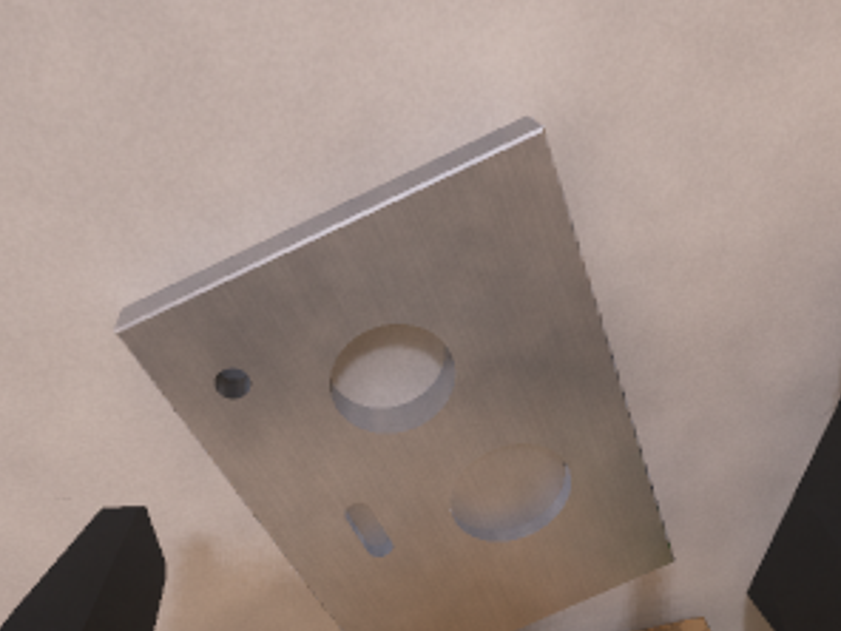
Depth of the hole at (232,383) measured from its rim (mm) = 6
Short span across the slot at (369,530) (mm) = 5
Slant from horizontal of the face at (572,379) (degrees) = 0
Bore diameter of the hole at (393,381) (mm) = 21
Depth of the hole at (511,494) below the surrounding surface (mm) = 3
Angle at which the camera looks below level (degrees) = 62
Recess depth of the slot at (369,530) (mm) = 3
